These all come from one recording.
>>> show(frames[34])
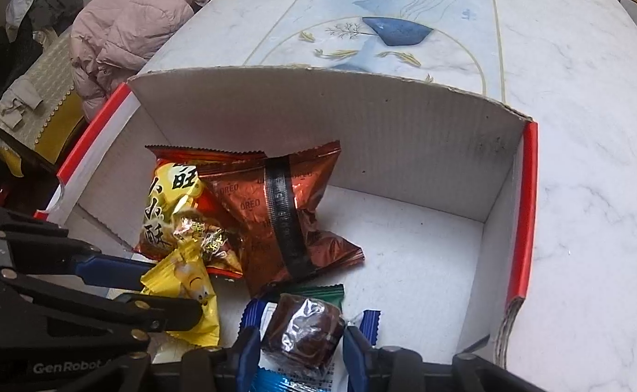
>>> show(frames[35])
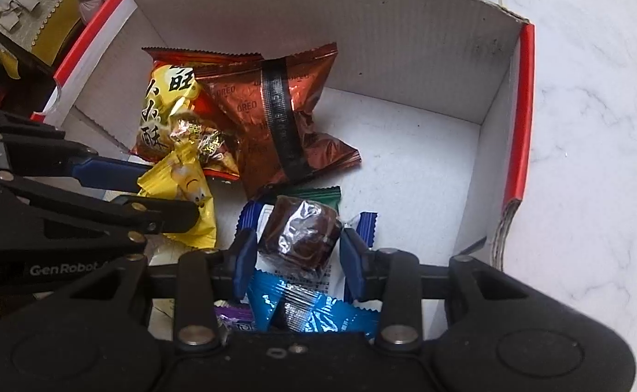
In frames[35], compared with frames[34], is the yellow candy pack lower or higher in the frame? Higher
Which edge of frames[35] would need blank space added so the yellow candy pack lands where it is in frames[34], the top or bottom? Top
